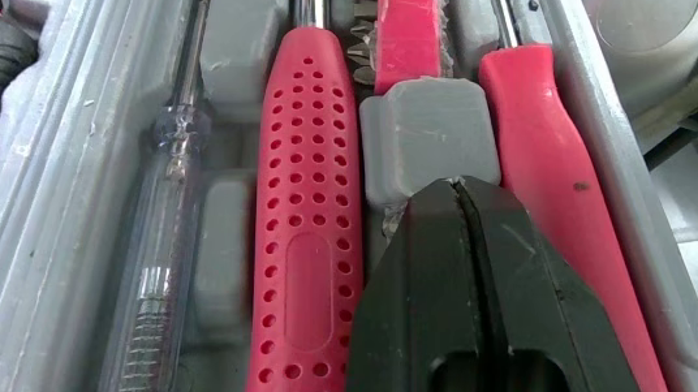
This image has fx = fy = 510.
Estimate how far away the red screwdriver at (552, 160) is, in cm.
10.9
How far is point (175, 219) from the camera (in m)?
0.098
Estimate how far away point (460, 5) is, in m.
0.141
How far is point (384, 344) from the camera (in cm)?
6.0
